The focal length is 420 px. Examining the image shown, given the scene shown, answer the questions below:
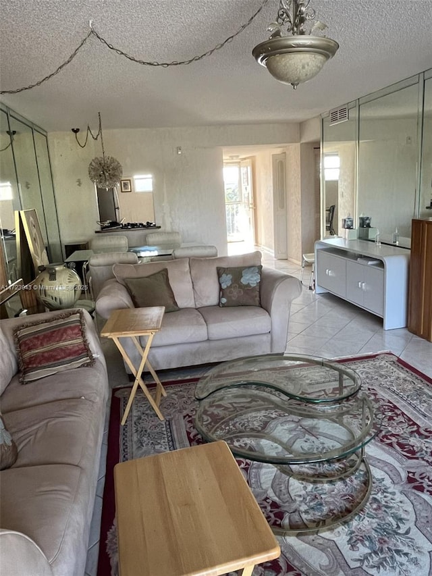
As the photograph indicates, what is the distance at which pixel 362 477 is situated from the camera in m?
2.16

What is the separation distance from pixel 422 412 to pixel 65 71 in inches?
152

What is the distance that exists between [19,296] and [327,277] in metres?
3.76

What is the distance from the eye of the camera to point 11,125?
4.84 m

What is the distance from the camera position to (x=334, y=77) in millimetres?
4328

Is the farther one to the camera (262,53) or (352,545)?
(262,53)

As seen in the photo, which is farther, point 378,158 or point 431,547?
point 378,158

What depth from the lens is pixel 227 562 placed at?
104cm

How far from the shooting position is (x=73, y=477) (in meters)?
1.65

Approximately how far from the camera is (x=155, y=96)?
4664mm

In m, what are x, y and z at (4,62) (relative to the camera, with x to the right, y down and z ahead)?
(-1.65, -1.76, 3.26)

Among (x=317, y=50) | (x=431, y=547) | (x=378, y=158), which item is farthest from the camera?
(x=378, y=158)

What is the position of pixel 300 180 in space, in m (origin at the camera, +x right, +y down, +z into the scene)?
(1.56, -1.98, 7.70)

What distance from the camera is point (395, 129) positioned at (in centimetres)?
484

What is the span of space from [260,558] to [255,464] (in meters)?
1.33

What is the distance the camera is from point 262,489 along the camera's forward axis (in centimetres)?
214

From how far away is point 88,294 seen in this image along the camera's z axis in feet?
17.2

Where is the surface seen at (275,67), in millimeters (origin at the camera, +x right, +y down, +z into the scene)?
(311, -1164, 2199)

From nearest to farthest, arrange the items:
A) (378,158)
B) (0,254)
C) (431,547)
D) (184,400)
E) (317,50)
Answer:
(431,547) < (317,50) < (184,400) < (0,254) < (378,158)

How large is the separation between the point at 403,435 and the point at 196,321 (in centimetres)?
171

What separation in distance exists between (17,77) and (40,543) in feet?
12.3

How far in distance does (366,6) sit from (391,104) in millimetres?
2510

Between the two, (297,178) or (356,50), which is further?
(297,178)
